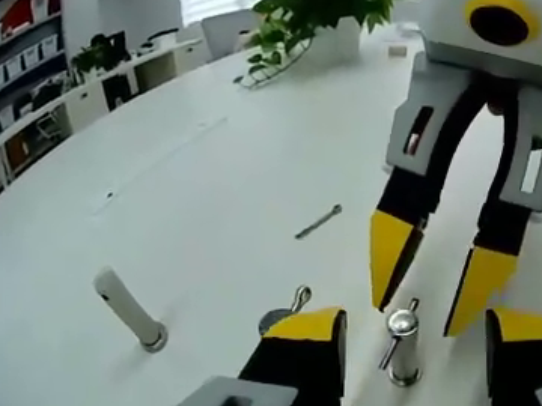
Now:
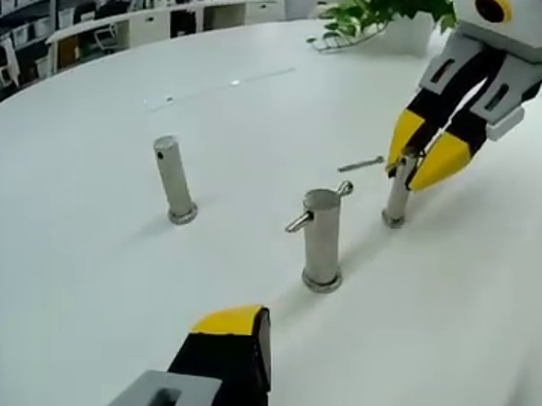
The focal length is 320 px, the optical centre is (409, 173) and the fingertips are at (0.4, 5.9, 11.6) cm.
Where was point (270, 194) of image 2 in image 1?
[238, 286]
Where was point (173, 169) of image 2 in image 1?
[125, 301]
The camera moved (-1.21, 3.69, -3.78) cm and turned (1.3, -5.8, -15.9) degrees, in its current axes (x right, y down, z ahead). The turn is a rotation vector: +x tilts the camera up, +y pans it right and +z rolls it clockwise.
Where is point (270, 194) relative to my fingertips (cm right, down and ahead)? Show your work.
Same point in image 1: (238, 286)
Lens distortion: too large to triangulate
Depth: about 25.0 cm
Right of the camera: about -11.7 cm
Down from the camera: about 1.8 cm
From the fingertips = (right, down, depth) - fingertips = (-11.7, 1.8, 25.0) - (0.4, 5.9, 11.6) = (-12.1, -4.1, 13.4) cm
Is that point where the fingertips would close? no
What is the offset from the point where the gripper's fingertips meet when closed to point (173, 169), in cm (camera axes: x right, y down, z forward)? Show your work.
Same point in image 1: (125, 301)
Lens distortion: too large to triangulate
Depth: about 17.9 cm
Right of the camera: about -16.6 cm
Down from the camera: about -0.3 cm
From the fingertips = (right, down, depth) - fingertips = (-16.6, -0.3, 17.9) - (0.4, 5.9, 11.6) = (-17.0, -6.2, 6.3) cm
Is that point where the fingertips would close? no
